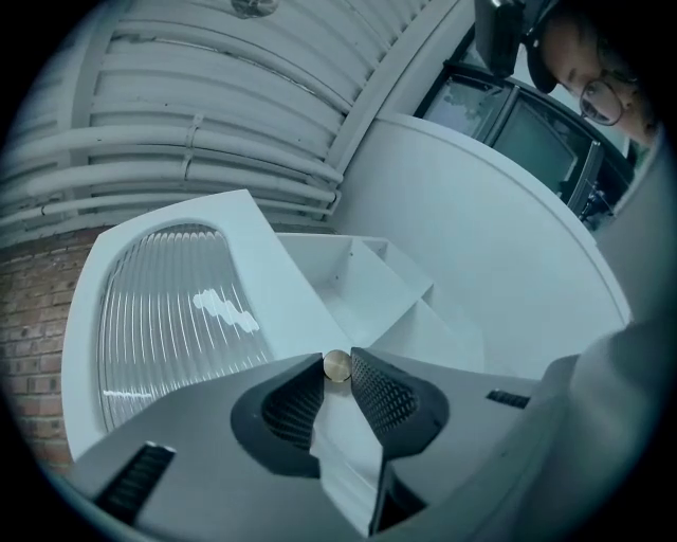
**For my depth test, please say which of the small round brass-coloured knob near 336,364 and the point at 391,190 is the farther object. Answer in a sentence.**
In terms of distance to the camera, between the small round brass-coloured knob near 336,364 and the point at 391,190 the larger belongs to the point at 391,190.

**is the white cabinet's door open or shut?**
it's open

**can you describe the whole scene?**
a gripper with dark textured fingers is reaching toward a white cabinet that has a ribbed clear panel in its door. behind it are a brick wall, white pipes and a pale slatted surface, with dark-framed windows off to the right. someone wearing glasses and a dark cap is partly visible in the top right corner.

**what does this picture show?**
a fisheye view of a gripper at the small round knob of a white cabinet, with a person in glasses looking in from the top right corner.

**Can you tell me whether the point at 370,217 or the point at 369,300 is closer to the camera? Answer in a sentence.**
Of the point at 370,217 and the point at 369,300, the lower depth value goes to the point at 369,300.

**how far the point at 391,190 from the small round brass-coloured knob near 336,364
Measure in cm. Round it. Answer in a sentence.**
Measured point to point, the point at 391,190 and the small round brass-coloured knob near 336,364 are 120 cm apart.

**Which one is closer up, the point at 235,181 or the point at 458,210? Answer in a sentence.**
In the comparison between the point at 235,181 and the point at 458,210, the closer to the camera is the point at 235,181.

